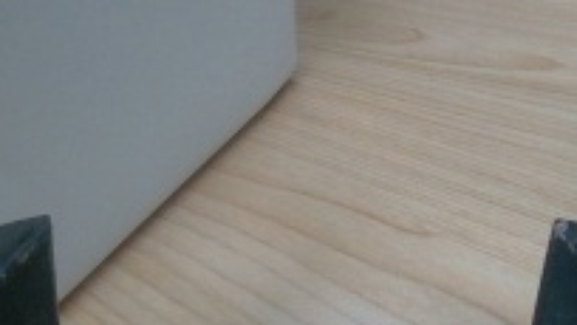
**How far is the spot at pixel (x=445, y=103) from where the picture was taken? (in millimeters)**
Its depth is about 214 millimeters.

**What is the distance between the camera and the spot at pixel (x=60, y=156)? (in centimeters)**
About 13.9 centimeters.

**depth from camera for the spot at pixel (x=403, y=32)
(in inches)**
It's about 9.9 inches away.

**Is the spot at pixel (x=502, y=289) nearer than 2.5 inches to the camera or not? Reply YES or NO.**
NO

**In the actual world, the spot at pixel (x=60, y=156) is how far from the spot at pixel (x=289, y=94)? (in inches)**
My estimate is 4.1 inches.

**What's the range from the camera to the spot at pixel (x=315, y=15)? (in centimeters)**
Maybe 27.1 centimeters.

